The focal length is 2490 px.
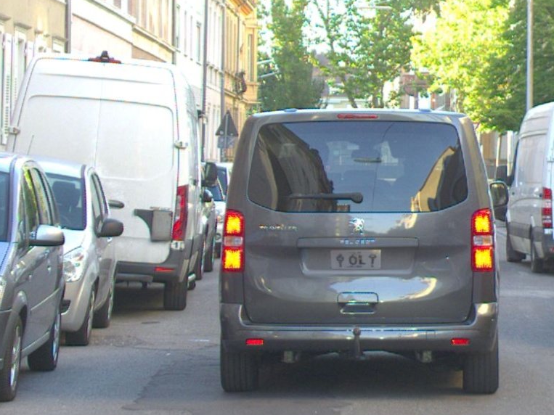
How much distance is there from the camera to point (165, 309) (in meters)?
27.0

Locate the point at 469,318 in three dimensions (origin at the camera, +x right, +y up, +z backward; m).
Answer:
(1.20, -0.69, -15.55)

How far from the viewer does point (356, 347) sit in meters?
15.5

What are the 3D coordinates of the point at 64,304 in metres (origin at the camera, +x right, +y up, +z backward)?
(-1.47, -0.67, -17.38)

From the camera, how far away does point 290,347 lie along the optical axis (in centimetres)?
1556

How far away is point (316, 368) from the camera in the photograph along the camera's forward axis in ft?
53.0

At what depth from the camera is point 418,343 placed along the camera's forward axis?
1549cm

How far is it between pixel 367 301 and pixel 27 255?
227cm

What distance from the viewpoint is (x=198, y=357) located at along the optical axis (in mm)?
20649

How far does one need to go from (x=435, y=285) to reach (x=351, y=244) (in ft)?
1.93

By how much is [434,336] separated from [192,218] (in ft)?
32.7

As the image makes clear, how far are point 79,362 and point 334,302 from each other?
4530mm

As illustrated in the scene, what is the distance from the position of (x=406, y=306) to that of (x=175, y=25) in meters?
53.2

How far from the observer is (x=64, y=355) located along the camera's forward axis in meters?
18.5

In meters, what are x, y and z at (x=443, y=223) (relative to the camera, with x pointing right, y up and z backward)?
(1.04, -0.10, -15.57)

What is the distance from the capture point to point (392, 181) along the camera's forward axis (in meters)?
15.7

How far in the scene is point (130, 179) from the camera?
2532cm
